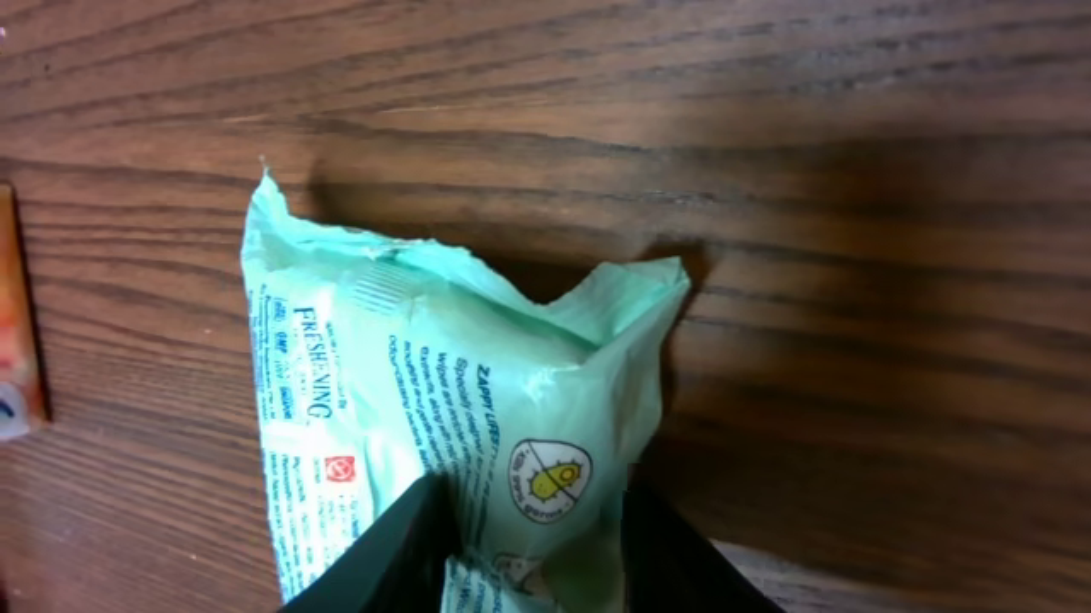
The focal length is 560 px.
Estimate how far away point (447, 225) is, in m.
0.102
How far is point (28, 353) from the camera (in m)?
0.157
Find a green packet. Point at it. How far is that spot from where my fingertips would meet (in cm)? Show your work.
Where the fingertips would meet: at (539, 507), depth ≈ 9.5 cm
Green packet: at (427, 392), depth ≈ 8.9 cm
Forward = object depth - fingertip depth = 8.9 - 9.5 = -0.6 cm
Right of the fingertips ≈ -1.8 cm
Down from the fingertips ≈ -2.1 cm
Distance = sqrt(forward^2 + right^2 + down^2) = sqrt((-0.6)^2 + (-1.8)^2 + (-2.1)^2) = 2.8 cm
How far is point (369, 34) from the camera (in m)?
0.099
